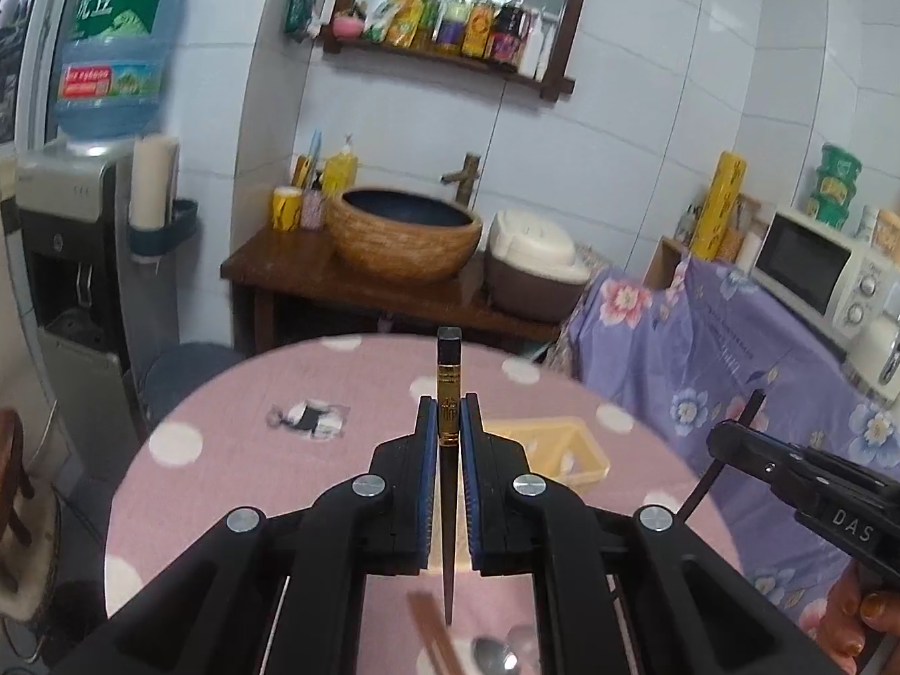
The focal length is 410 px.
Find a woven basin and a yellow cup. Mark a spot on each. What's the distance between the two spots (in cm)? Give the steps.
Woven basin: at (390, 233), depth ~ 84.5 cm
Yellow cup: at (287, 200), depth ~ 104.3 cm
Offset in the image plane ~ 35.3 cm
Depth offset = 104.3 - 84.5 = 19.8 cm
Distance = sqrt(offset in the image plane**2 + depth offset**2) = sqrt(35.3**2 + 19.8**2) = 40.5 cm
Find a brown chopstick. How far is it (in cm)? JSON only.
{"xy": [438, 644], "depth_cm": 27.1}
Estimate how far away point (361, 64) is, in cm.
105.1
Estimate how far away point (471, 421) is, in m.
0.105
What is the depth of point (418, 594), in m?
0.317
